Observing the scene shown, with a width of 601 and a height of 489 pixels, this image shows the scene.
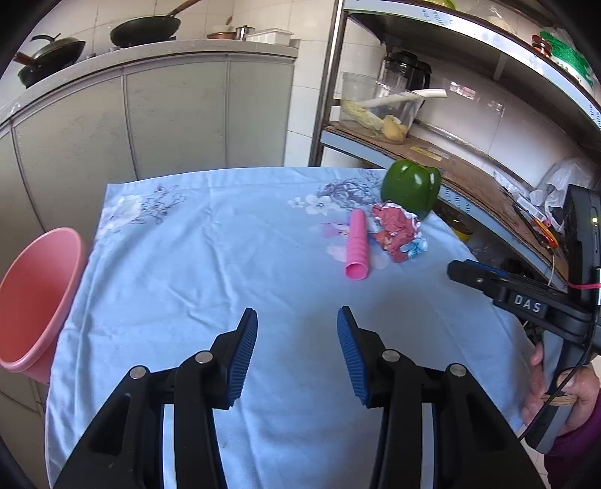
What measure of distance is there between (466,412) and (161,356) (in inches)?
7.46

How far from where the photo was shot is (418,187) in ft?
0.912

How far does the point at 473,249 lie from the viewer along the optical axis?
692mm

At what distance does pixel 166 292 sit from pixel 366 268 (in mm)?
190

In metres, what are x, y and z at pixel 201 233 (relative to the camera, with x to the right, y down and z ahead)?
(-0.110, -0.025, 0.246)

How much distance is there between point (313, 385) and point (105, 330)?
7.25 inches

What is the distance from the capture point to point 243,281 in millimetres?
210

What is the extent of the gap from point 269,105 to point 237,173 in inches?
31.48

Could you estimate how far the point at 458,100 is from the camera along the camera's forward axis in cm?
52.4

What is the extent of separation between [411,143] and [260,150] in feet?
2.333

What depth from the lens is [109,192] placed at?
265mm

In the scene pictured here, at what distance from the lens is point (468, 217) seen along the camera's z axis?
413mm

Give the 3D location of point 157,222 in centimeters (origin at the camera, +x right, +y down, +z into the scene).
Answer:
(-17.4, -4.1, 24.8)

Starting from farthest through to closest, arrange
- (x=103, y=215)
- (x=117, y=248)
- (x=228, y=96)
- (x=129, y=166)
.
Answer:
1. (x=228, y=96)
2. (x=129, y=166)
3. (x=103, y=215)
4. (x=117, y=248)

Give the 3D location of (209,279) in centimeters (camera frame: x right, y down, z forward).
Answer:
(-8.4, 2.3, 20.6)

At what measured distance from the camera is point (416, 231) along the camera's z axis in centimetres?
24.3

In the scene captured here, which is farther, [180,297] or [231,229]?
[231,229]

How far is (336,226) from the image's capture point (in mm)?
288

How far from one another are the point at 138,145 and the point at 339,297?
30.48 inches

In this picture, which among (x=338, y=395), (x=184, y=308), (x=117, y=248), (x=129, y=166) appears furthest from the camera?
(x=129, y=166)

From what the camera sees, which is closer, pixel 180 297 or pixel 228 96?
pixel 180 297

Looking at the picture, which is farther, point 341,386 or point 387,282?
point 387,282

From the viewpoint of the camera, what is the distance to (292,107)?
3.217 feet
